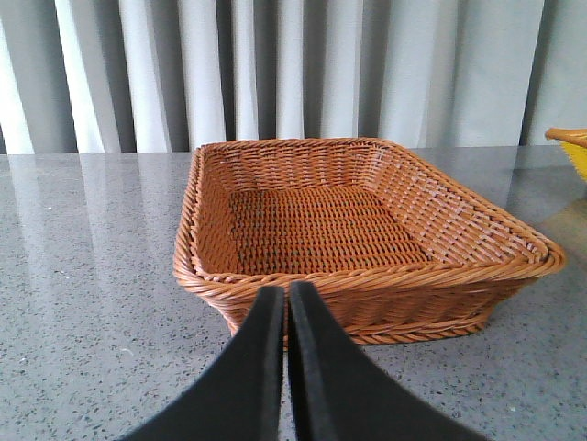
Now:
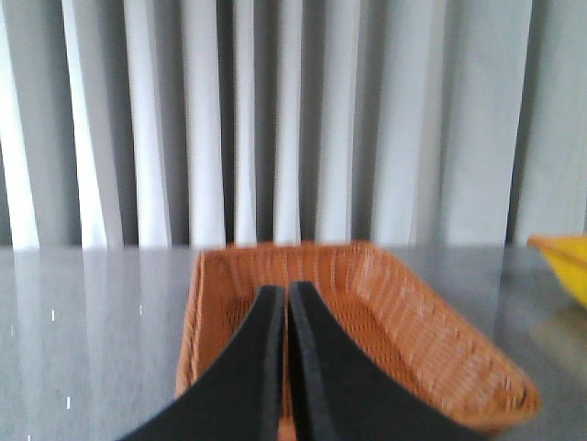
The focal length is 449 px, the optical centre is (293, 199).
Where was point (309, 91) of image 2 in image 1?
out of view
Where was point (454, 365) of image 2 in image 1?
[469, 236]
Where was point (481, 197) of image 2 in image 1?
[497, 94]
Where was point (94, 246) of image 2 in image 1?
[90, 150]
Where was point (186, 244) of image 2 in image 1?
[186, 151]
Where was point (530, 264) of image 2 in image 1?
[545, 161]
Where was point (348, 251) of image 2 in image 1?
[356, 146]
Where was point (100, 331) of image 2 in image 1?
[99, 220]
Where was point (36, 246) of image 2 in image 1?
[30, 151]
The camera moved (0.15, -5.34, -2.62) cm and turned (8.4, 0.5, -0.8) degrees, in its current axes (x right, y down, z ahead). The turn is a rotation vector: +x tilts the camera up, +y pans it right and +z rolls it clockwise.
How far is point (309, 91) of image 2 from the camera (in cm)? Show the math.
Match in image 1: out of view, so can't triangulate
Estimated depth ≈ 76.2 cm
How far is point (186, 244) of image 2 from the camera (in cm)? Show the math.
Match in image 1: (186, 151)
Lens distortion: small
Corrected for the turn = (186, 151) rotated by (-8.4, -0.5, 0.8) degrees = (183, 215)
Disparity in y = 215 - 244 = -29 px
Pixels from centre = 215 - 199 = 16 px
Depth = (focal length × move down - pixels from centre × move ahead) / disparity = (449 × (-5.34) - 16 × (-2.62)) / (-29) = (-2397.66 - (-41.92)) / (-29) = -2355.74 / (-29) = 81.2 cm
